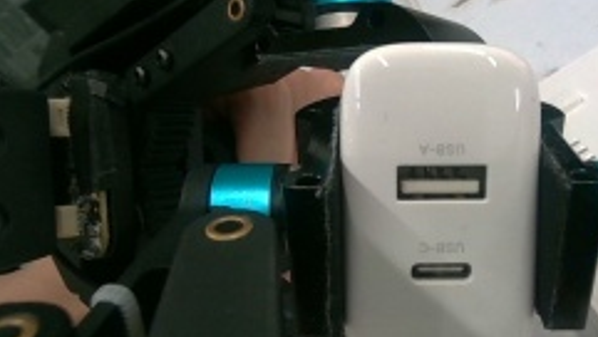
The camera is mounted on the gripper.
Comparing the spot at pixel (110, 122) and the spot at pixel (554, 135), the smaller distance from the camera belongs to the spot at pixel (554, 135).
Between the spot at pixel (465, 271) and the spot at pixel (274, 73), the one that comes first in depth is the spot at pixel (465, 271).
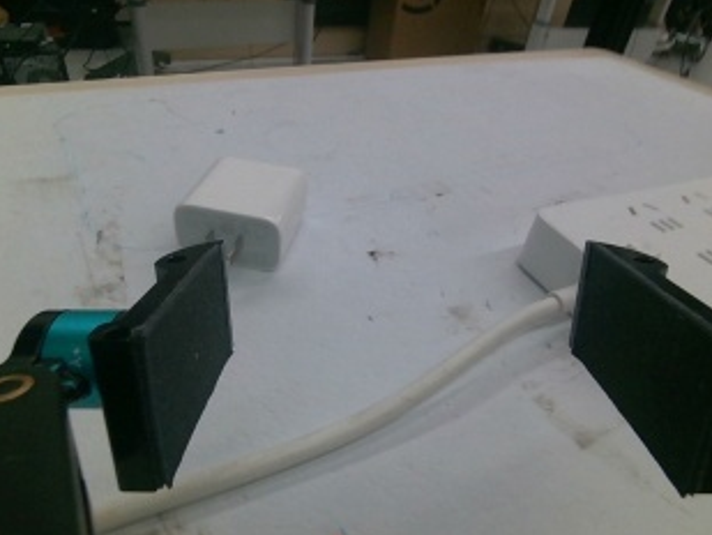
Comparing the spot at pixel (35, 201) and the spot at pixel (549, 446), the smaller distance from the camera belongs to the spot at pixel (549, 446).
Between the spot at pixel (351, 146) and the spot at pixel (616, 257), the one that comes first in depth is the spot at pixel (616, 257).
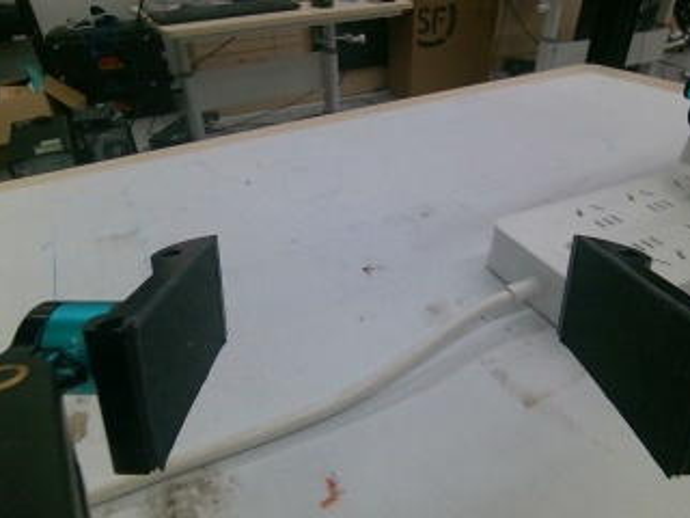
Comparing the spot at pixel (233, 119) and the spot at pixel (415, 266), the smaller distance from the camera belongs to the spot at pixel (415, 266).
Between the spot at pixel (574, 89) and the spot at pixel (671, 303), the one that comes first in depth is the spot at pixel (671, 303).
